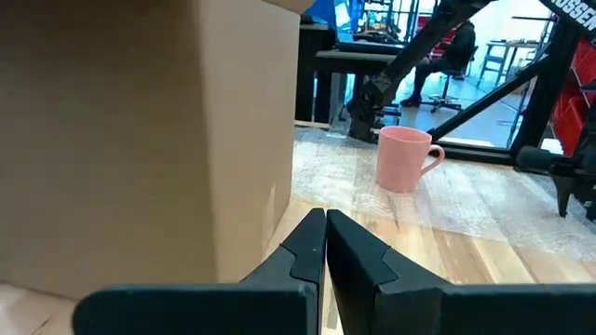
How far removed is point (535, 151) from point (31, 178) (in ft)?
2.067

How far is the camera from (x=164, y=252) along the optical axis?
0.717 ft

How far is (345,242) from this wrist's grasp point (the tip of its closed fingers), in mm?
30

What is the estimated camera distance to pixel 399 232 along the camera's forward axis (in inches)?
16.13

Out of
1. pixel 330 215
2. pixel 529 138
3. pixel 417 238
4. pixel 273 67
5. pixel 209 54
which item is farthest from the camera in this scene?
pixel 529 138

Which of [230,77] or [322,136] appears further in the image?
[322,136]

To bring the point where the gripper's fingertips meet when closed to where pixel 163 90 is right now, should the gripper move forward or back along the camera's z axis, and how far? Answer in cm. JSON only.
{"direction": "forward", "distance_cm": 5.9}

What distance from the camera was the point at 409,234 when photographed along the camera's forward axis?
40.4 centimetres

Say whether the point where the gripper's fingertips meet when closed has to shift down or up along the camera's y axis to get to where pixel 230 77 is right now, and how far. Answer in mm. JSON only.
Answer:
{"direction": "up", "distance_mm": 80}

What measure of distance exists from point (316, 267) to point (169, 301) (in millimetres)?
35

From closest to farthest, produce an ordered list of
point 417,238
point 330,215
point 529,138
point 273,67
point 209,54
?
1. point 330,215
2. point 209,54
3. point 273,67
4. point 417,238
5. point 529,138

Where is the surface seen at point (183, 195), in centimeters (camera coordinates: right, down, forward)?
(-7.6, 1.6, 19.5)

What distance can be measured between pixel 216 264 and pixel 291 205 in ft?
0.835

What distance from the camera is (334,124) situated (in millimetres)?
873

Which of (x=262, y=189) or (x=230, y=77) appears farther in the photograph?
(x=262, y=189)

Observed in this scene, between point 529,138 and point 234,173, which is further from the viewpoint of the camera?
point 529,138

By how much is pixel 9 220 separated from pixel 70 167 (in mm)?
99

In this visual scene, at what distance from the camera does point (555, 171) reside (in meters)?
0.466

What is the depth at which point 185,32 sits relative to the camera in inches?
6.03

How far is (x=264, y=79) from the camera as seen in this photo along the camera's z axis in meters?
0.267

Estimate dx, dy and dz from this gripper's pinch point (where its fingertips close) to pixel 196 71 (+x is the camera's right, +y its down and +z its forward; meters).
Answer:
(-0.066, -0.073, 0.052)

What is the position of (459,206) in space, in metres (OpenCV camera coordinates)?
(0.258, 0.057, 0.487)

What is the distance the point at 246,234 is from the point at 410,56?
1.728ft

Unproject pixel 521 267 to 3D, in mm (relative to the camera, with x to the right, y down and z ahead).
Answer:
(263, 115, 355)

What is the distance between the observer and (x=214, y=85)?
0.574ft

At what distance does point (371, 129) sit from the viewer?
724 millimetres
